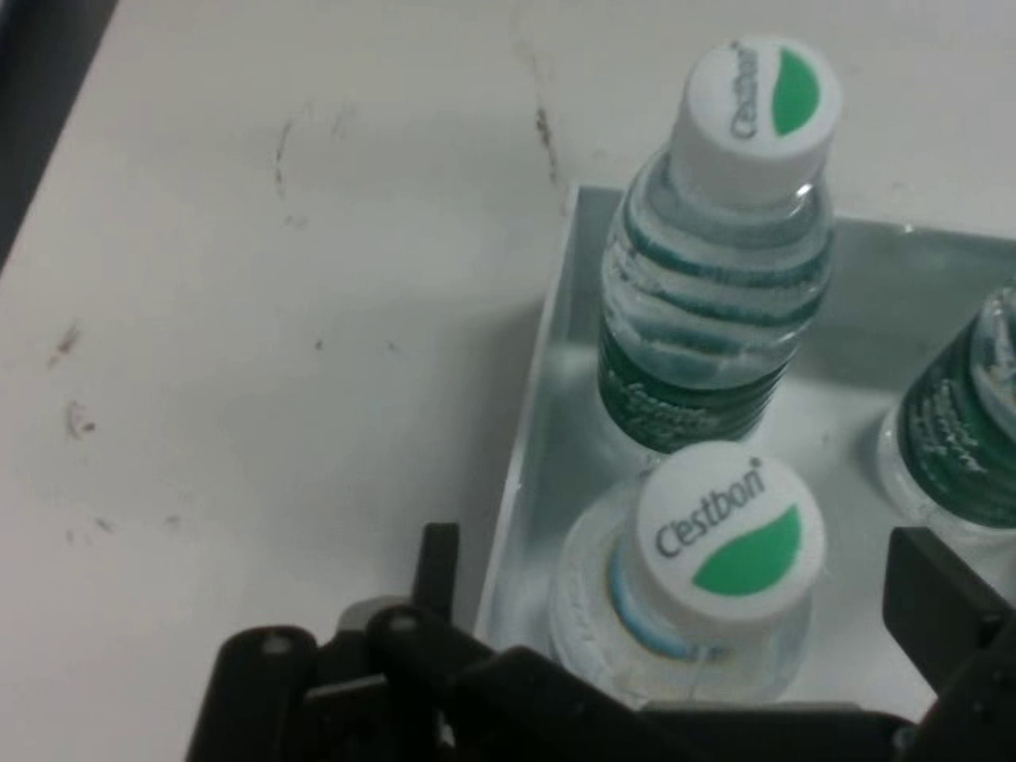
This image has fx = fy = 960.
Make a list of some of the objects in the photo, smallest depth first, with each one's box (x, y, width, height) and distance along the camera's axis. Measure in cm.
1. clear plastic water bottle: [549, 443, 277, 263]; 15.8 cm
2. clear plastic water bottle: [598, 37, 243, 415]; 23.0 cm
3. clear plastic water bottle: [878, 283, 138, 262]; 29.3 cm
4. white tray: [476, 187, 540, 532]; 34.7 cm

